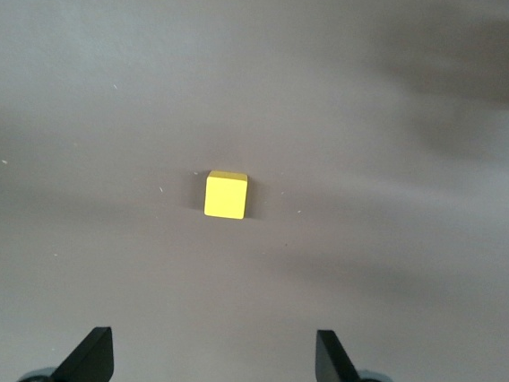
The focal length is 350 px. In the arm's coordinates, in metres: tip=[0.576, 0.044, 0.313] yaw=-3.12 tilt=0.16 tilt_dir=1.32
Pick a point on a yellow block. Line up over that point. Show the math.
Yellow block: pixel (225, 201)
Going straight down, the gripper lands at: (238, 202)
Offset right in the image ≈ -0.016 m
Offset up in the image ≈ 0.001 m
Image right, in the arm's axes = (cos(yaw), sin(yaw)) = (cos(-3.12), sin(-3.12)) = (-1.000, -0.022)
Image up, in the arm's axes = (-sin(yaw), cos(yaw)) = (0.022, -1.000)
Move = offset right * image right + offset up * image up = -0.016 * (-1.000, -0.022) + 0.001 * (0.022, -1.000) = (0.016, -0.001) m
Target = tip + move = (0.576, 0.044) + (0.016, -0.001) = (0.592, 0.043) m
Distance to move = sqrt(0.016^2 + (-0.001)^2) = 0.016 m
Lined up before the move (within 0.02 m)? 0.016 < 0.02, so yes
